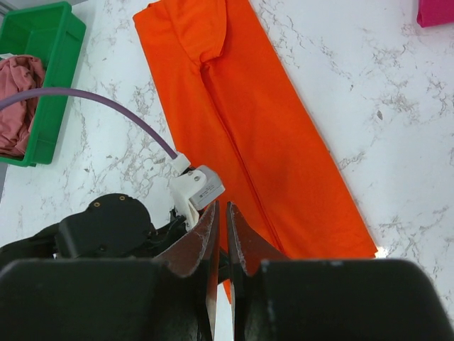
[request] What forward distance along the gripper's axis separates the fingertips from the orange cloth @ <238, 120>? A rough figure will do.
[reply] About 0.26 meters, forward only.
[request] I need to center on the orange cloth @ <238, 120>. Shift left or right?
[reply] That's right.
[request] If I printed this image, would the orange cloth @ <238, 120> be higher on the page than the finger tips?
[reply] Yes.
